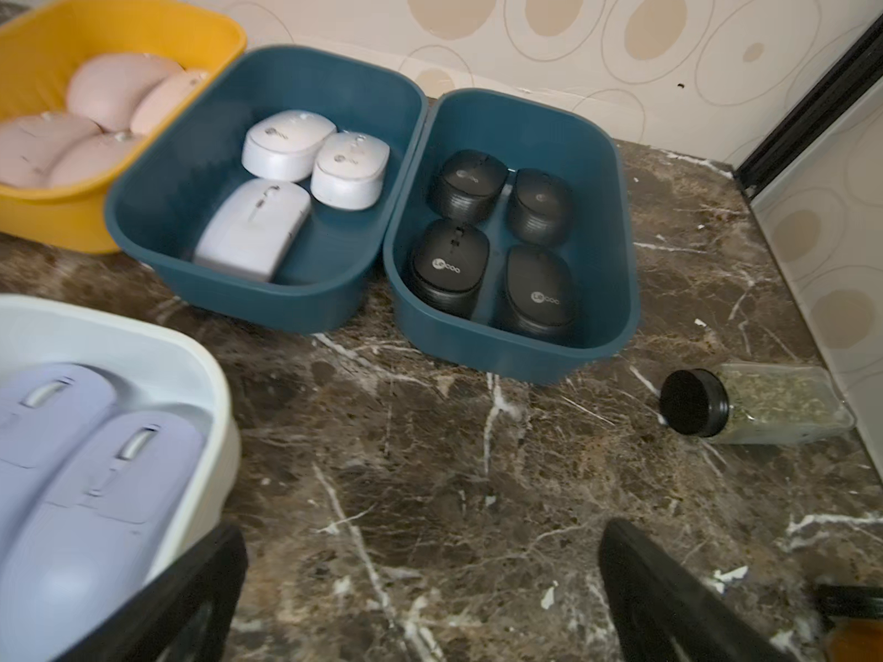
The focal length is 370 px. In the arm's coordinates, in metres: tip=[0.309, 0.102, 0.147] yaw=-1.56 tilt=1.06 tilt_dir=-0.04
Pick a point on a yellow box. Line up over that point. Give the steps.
Yellow box: pixel (3, 76)
Where the gripper would land: (399, 572)
Error right in the picture: about -0.325 m
Error up in the picture: about 0.297 m
Picture right, in the arm's axes = (cos(yaw), sin(yaw)) = (cos(-1.56), sin(-1.56)) = (0.011, -1.000)
Picture up, in the arm's axes = (-sin(yaw), cos(yaw)) = (1.000, 0.011)
Move = error right * picture right + error up * picture up = -0.325 * (0.011, -1.000) + 0.297 * (1.000, 0.011) = (0.293, 0.328) m
Target = tip + move = (0.309, 0.102) + (0.293, 0.328) = (0.602, 0.430) m
Distance to move = sqrt(0.293^2 + 0.328^2) = 0.440 m
Lined up before the move (within 0.02 m)? 0.440 >= 0.02, so no
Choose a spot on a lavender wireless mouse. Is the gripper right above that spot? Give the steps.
Lavender wireless mouse: pixel (84, 550)
Where the gripper would land: (399, 572)
Error right in the picture: about -0.138 m
Error up in the picture: about 0.003 m
Picture right, in the arm's axes = (cos(yaw), sin(yaw)) = (cos(-1.56), sin(-1.56)) = (0.011, -1.000)
Picture up, in the arm's axes = (-sin(yaw), cos(yaw)) = (1.000, 0.011)
Move = error right * picture right + error up * picture up = -0.138 * (0.011, -1.000) + 0.003 * (1.000, 0.011) = (0.001, 0.138) m
Target = tip + move = (0.309, 0.102) + (0.001, 0.138) = (0.310, 0.240) m
Distance to move = sqrt(0.001^2 + 0.138^2) = 0.138 m
Lined up (within 0.02 m)? 0.138 >= 0.02, so no
